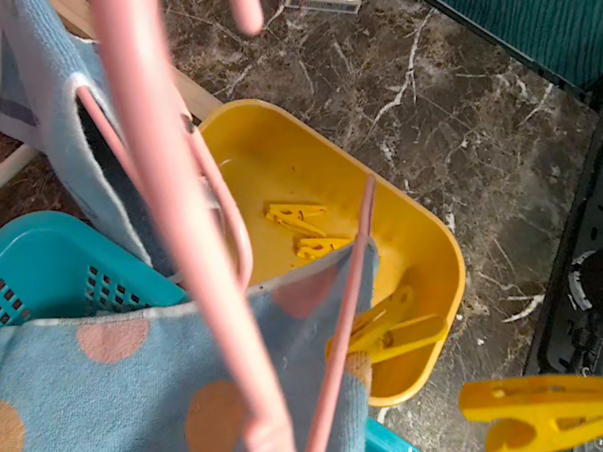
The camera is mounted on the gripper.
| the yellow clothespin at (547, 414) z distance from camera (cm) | 15.4 |
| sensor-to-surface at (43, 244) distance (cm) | 32.6 |
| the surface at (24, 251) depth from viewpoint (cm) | 32.3 |
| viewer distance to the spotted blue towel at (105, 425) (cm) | 30.8 |
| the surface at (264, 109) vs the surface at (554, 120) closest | surface at (264, 109) |
